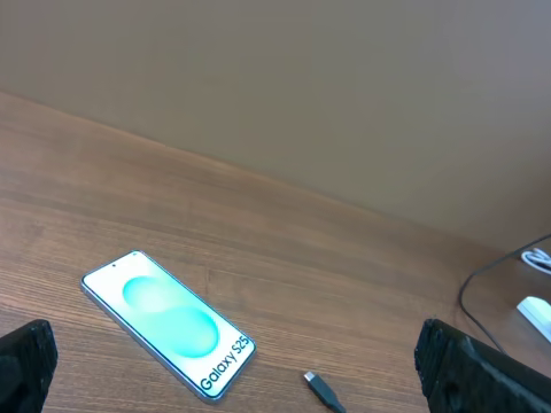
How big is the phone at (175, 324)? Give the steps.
Physical size ≈ 14.8 cm
Opposite edges: (107, 264), (234, 376)
Size in the image = √((234 − 107)² + (376 − 264)²) = 169 px
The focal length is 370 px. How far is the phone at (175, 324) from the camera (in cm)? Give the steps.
Depth = focal length × physical size / size in the image = 370 × 14.8 / 169 = 32.4 cm
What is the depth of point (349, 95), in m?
0.59
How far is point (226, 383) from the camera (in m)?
0.28
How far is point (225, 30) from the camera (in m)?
0.53
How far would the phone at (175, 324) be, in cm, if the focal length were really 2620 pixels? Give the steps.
Depth = focal length × physical size / size in the image = 2620 × 14.8 / 169 = 229.4 cm
